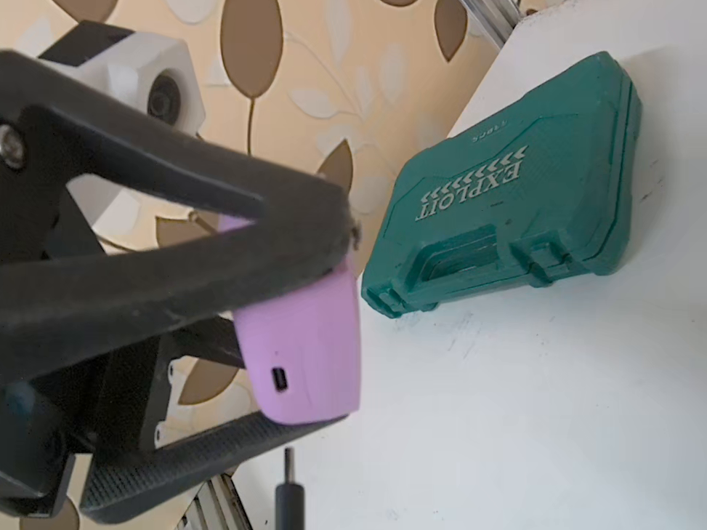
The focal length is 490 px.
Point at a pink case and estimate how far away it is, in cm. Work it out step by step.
Position in the image: (325, 375)
Edge pixels: (243, 355), (359, 332)
Size in pixels = sqrt((359 - 243)^2 + (355 - 332)^2) = 118 px
Physical size ≈ 2.6 cm
Distance = focal length * physical size / size in pixels = 490 * 2.6 / 118 = 10.8 cm
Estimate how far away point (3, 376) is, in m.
0.084
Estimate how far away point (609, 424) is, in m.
0.299
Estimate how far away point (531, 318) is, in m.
0.389
